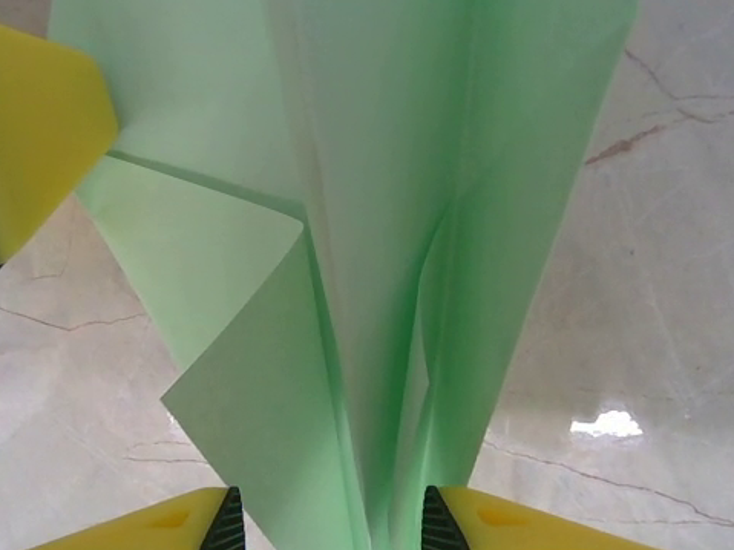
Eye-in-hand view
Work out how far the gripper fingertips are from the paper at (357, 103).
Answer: around 2.7 in
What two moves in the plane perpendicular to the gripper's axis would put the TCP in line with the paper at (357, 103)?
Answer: right: 0.2 in, up: 2.2 in
